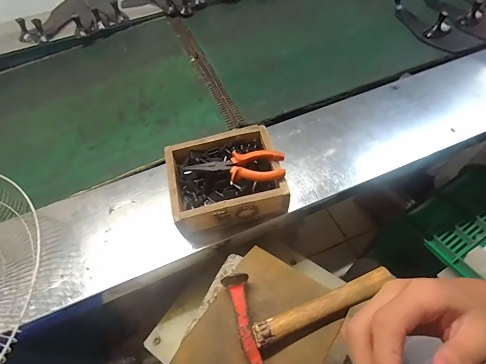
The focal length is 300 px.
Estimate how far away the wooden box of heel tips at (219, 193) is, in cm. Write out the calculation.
Opposite edges: (170, 200), (285, 170)
Physical span ≈ 20.4 cm
Apparent span = √((285 − 170)² + (200 − 170)²) = 119 px
Depth = focal length × physical span / apparent span = 300 × 20.4 / 119 = 51.4 cm
